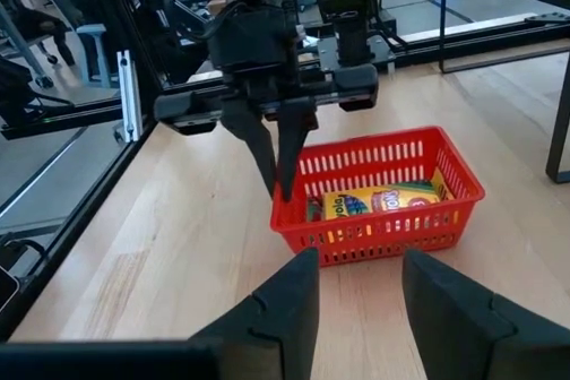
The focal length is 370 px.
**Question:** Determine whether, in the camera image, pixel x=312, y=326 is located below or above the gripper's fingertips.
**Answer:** Below.

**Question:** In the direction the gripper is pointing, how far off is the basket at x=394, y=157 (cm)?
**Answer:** Roughly 25 centimeters.

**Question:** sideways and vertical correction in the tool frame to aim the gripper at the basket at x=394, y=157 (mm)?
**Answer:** Right 49 millimeters / down 28 millimeters.

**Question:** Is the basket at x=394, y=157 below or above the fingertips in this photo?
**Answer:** Above.

